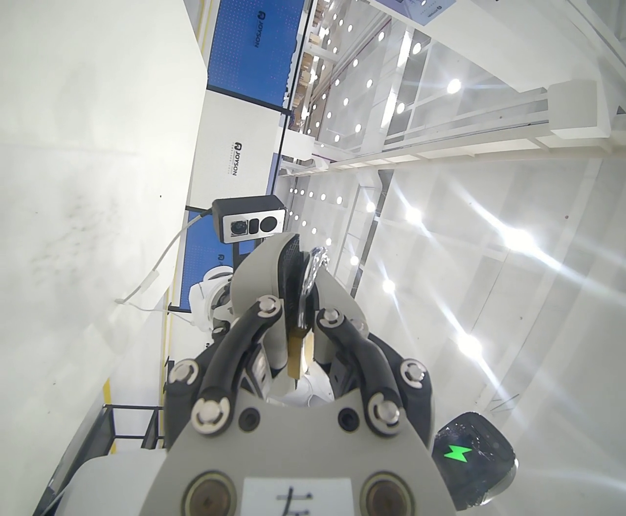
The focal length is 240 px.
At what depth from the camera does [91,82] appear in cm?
18.6

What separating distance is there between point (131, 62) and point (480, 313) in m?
4.928

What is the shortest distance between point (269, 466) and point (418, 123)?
17.696 ft

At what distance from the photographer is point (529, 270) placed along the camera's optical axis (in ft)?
11.108

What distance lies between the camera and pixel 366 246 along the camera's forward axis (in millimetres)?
5443

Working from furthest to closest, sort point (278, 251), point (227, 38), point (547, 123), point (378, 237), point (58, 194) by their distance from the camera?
point (378, 237), point (547, 123), point (227, 38), point (58, 194), point (278, 251)

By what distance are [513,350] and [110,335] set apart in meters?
4.904

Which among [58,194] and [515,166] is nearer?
[58,194]

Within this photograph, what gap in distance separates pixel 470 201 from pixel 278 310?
486.1cm

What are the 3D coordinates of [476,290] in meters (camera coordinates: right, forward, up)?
(2.898, 3.832, -0.542)

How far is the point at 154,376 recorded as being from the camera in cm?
339.4

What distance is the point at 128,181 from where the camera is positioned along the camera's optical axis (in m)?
0.297

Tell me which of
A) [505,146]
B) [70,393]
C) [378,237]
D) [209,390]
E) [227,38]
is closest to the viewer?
[209,390]

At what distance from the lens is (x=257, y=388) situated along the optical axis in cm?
8.3

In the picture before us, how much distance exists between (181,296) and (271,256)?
380.1cm

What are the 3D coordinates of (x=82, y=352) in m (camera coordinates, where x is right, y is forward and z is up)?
(-0.262, 0.259, -0.112)

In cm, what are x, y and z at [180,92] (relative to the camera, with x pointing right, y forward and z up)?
(-22.7, 41.1, 30.3)

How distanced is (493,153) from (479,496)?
479.6cm

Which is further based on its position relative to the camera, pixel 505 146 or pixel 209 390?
pixel 505 146

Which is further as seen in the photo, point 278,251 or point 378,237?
point 378,237

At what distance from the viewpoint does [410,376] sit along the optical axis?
0.242ft

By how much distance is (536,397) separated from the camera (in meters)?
3.102

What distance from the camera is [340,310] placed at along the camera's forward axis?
102 mm
